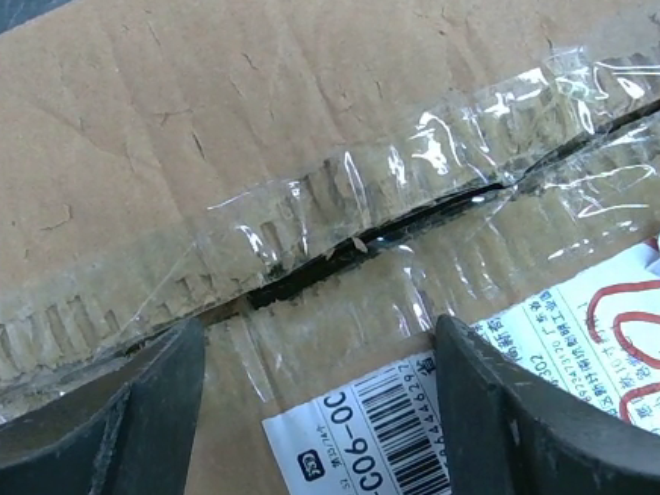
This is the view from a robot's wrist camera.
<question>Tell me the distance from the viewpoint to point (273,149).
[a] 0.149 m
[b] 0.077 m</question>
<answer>a</answer>
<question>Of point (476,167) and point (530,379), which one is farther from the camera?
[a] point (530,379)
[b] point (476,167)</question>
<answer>b</answer>
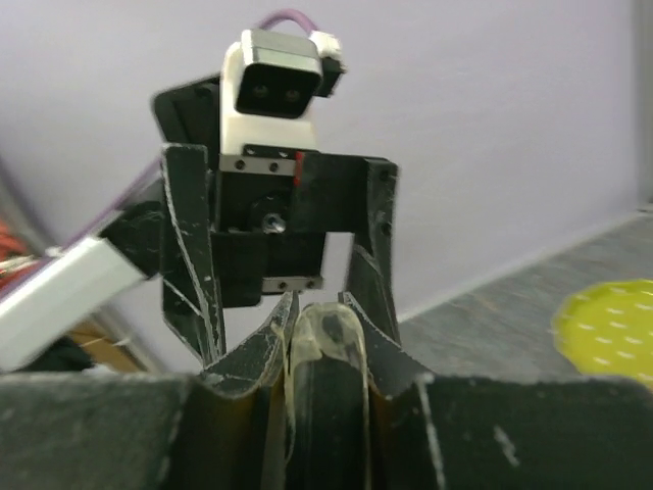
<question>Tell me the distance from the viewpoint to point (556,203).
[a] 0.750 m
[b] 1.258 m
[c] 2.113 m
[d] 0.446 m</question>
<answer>a</answer>
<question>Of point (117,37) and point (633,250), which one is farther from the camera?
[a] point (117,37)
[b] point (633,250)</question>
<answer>b</answer>
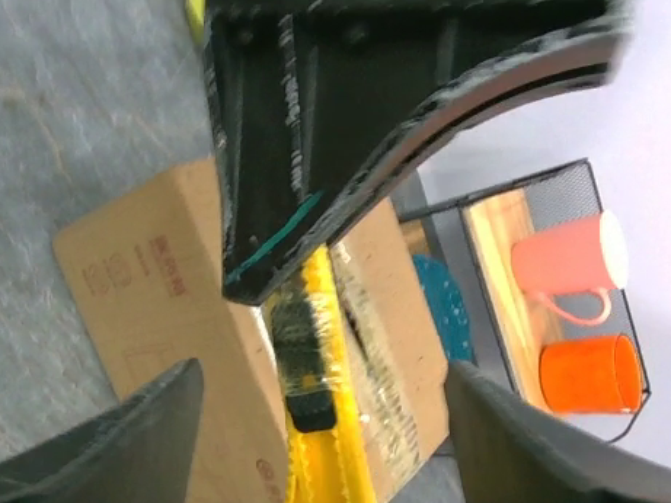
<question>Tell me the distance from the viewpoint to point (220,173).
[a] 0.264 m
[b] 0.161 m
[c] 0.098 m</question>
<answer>b</answer>
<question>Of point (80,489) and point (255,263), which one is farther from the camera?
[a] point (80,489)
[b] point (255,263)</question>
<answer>b</answer>
